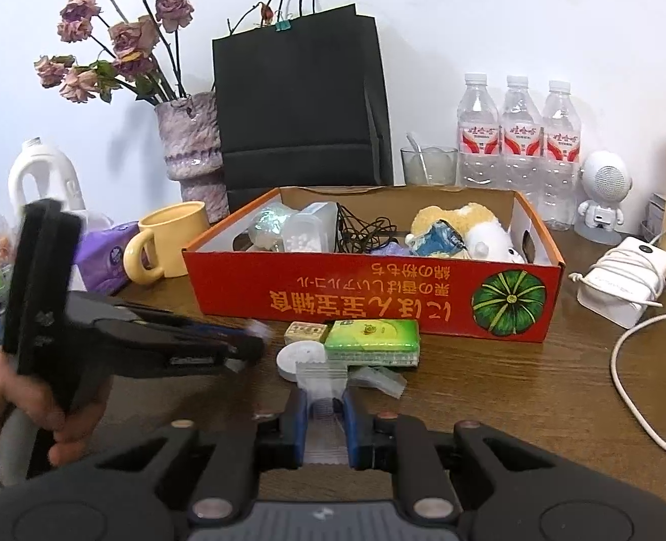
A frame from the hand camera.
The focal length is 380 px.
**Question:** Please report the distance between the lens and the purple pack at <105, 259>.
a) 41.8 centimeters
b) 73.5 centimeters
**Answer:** a

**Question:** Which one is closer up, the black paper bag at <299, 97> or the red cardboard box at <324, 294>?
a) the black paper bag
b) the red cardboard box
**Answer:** b

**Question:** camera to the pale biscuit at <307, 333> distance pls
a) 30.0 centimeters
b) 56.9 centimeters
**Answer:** a

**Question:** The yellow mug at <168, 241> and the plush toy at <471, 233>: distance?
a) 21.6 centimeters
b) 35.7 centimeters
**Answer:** b

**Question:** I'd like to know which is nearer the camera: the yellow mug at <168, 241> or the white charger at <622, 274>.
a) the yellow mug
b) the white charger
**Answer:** b

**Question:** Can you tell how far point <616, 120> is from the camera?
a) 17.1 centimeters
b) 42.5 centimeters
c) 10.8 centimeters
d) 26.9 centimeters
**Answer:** b

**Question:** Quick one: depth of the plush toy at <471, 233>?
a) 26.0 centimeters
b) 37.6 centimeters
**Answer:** b

